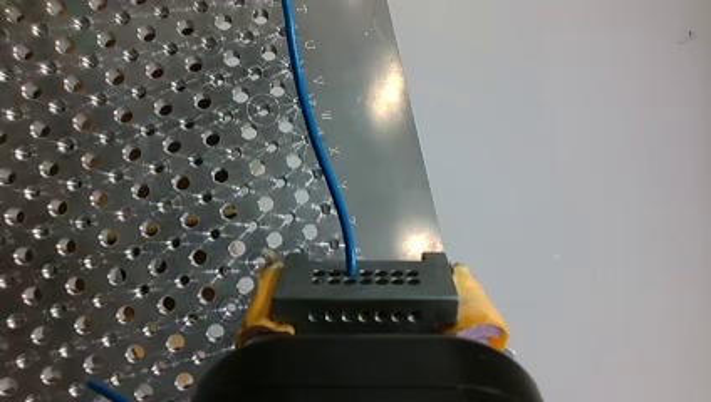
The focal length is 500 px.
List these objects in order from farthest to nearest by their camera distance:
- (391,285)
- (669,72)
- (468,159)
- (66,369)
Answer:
(669,72)
(468,159)
(66,369)
(391,285)

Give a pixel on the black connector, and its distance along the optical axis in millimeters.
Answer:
(366, 292), 109 millimeters

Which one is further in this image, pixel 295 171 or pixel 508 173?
pixel 508 173

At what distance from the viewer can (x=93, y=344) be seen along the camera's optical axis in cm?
25.2

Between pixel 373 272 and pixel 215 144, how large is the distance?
0.180m

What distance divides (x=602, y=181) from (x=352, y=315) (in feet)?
0.879

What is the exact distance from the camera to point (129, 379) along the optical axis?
25.4 centimetres

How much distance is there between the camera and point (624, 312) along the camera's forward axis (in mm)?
320

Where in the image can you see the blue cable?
(322,159)

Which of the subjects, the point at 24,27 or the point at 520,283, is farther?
the point at 520,283

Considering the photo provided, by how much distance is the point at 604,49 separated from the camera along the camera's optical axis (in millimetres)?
324

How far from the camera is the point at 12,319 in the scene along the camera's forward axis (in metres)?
0.247

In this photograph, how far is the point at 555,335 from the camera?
1.023 feet

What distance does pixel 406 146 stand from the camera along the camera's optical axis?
28.6cm

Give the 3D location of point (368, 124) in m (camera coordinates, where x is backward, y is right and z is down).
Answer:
(-0.283, 0.006, -0.051)

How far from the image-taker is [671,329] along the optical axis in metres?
0.326

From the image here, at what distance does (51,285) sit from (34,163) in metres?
0.061

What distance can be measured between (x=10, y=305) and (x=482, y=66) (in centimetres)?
28.6

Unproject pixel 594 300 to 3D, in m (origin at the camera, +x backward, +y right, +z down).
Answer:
(-0.317, 0.148, 0.053)
